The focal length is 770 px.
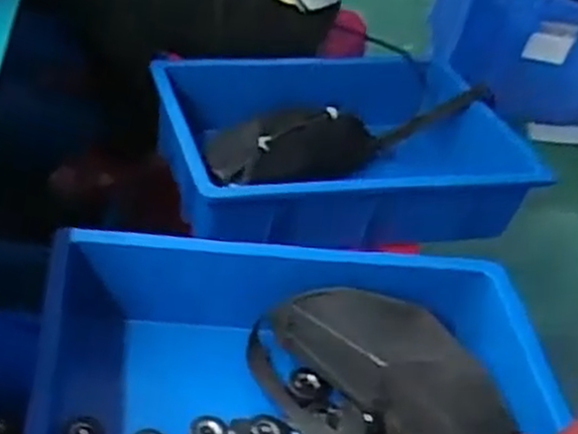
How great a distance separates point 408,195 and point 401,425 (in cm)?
33.6

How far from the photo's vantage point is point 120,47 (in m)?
1.232

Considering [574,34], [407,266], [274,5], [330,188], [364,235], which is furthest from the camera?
[574,34]

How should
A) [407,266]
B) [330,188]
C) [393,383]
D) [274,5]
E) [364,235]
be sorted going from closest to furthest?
[393,383]
[407,266]
[330,188]
[364,235]
[274,5]

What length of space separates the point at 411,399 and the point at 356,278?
0.137 meters

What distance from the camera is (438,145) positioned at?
3.989ft

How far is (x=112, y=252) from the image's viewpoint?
0.730m

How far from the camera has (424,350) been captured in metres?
0.727

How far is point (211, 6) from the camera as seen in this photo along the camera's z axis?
115.3 cm

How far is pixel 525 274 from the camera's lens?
178.7 centimetres

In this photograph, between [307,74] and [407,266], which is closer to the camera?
[407,266]

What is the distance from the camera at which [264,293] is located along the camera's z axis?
31.03 inches

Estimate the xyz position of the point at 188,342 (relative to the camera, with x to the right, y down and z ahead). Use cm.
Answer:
(-10.4, 13.0, 79.7)

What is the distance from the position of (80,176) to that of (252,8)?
37.3cm

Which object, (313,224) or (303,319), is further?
(313,224)

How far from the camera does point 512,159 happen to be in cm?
127.8

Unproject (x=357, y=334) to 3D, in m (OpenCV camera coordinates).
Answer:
(0.060, 0.108, 0.732)

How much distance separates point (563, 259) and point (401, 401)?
3.935ft

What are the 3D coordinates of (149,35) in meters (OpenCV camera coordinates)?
(-0.216, -0.282, 1.206)

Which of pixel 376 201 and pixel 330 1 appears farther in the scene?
pixel 330 1

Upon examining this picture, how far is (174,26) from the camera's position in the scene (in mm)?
1190

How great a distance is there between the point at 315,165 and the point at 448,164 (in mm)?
222

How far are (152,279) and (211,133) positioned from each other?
391mm
